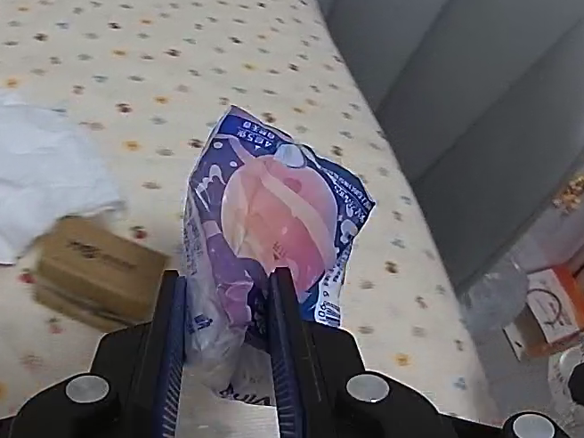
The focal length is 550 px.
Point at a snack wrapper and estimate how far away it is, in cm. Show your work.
Position in the image: (264, 206)
Opposite edges: (223, 395), (295, 142)
Span in pixels = √((295 - 223)² + (395 - 142)²) = 263 px
Actual span ≈ 6.7 cm
Depth = focal length × actual span / span in pixels = 550 × 6.7 / 263 = 14.0 cm
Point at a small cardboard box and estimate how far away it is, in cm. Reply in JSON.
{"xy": [556, 319], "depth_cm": 114.7}
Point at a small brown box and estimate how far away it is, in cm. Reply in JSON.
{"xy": [91, 275], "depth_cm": 18.8}
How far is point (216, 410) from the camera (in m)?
0.19
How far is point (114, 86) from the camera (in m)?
0.32
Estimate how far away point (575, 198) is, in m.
1.01
